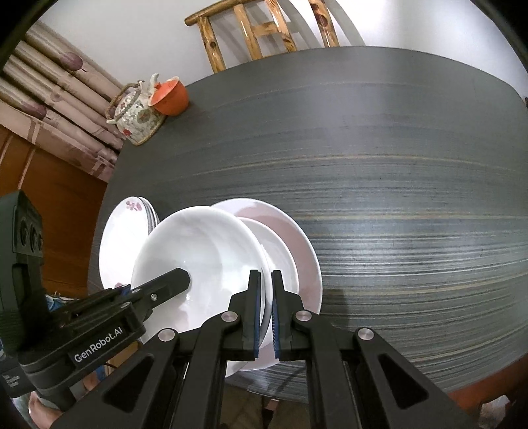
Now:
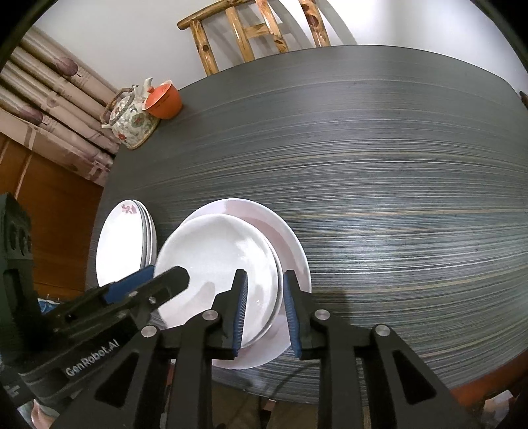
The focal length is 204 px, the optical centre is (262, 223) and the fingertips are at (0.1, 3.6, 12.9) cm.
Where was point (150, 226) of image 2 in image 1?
[155, 224]
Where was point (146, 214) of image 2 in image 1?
[151, 211]
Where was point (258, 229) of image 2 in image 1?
[271, 232]
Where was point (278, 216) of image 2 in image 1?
[288, 217]
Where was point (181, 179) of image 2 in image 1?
[188, 176]
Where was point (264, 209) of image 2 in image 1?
[274, 209]
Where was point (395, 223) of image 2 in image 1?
[403, 226]
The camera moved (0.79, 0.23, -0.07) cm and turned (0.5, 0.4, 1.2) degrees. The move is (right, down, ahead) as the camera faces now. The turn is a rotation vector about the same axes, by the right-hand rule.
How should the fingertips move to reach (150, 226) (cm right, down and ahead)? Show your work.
Match in image 1: (155, 224)
Lens distortion: too large to triangulate
Depth ≈ 25.1 cm
Right of the camera ≈ -15.5 cm
Down from the camera ≈ 0.4 cm
From the fingertips = (right, down, depth) - fingertips = (-15.5, 0.4, 25.1) - (0.1, 3.6, 12.9) = (-15.6, -3.2, 12.2) cm
Between the fingers? no
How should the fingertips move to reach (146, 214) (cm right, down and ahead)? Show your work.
Match in image 1: (151, 211)
Lens distortion: too large to triangulate
Depth ≈ 25.9 cm
Right of the camera ≈ -16.8 cm
Down from the camera ≈ -1.4 cm
From the fingertips = (right, down, depth) - fingertips = (-16.8, -1.4, 25.9) - (0.1, 3.6, 12.9) = (-16.9, -5.0, 13.0) cm
Between the fingers? no
